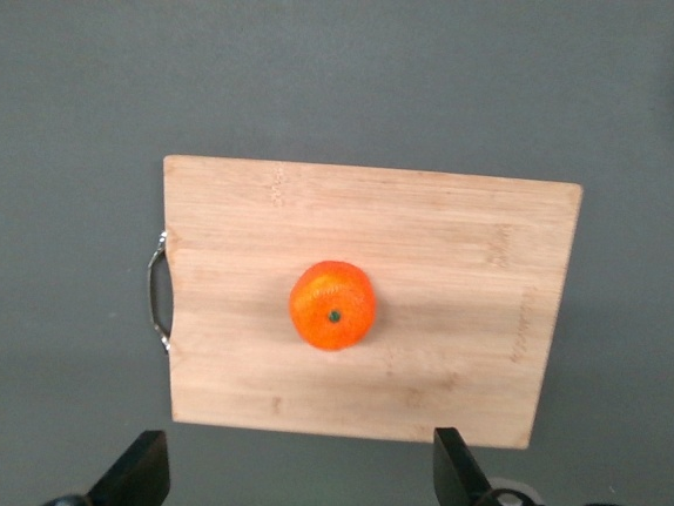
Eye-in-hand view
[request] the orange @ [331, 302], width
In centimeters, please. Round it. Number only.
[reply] 6
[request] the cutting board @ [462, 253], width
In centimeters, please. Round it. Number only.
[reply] 33
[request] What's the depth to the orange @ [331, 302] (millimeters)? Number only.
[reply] 331
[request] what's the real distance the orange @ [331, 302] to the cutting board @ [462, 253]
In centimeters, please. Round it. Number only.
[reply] 12
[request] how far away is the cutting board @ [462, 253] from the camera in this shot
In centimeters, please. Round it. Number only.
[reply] 37
